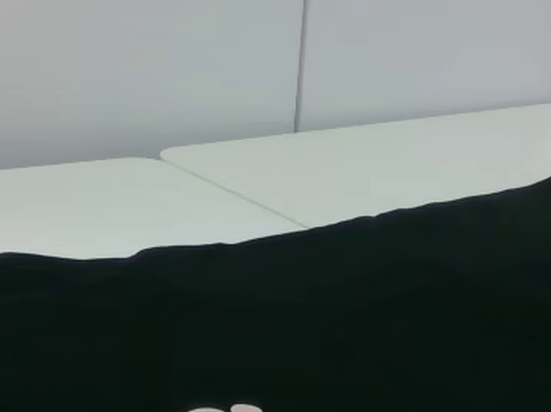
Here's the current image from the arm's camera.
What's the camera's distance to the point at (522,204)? 74.4cm
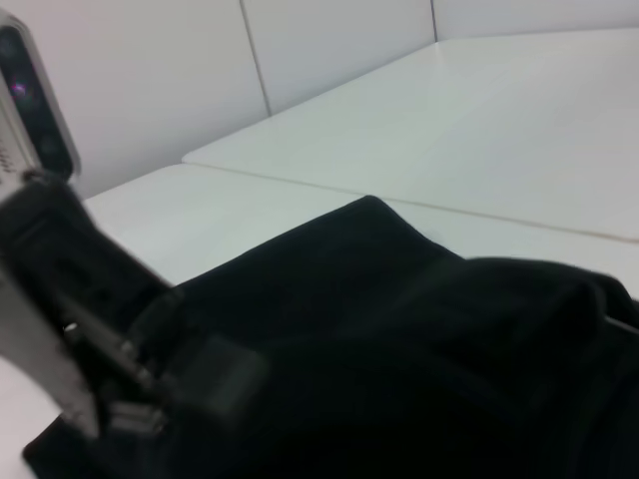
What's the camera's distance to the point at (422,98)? 82.4cm
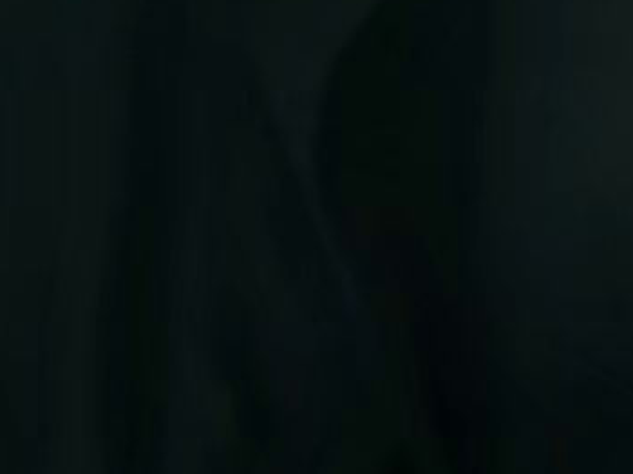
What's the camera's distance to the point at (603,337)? 22.7cm
